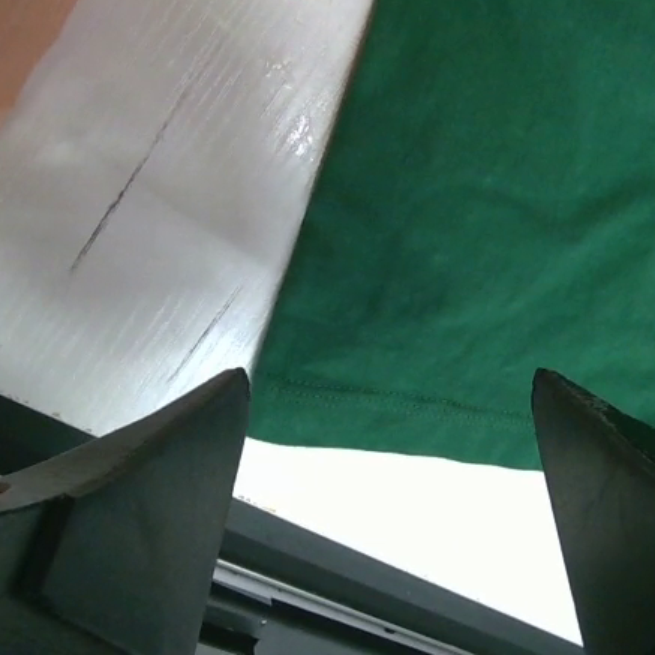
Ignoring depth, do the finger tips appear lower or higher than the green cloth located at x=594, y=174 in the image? The finger tips are lower in the image.
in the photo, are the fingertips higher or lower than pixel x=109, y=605 In the photo, the fingertips appear higher than pixel x=109, y=605.
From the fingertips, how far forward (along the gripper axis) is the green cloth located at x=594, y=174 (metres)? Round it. 0.07 m or so.
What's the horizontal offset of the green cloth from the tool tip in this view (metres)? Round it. 0.07 m to the right to line up with the green cloth.
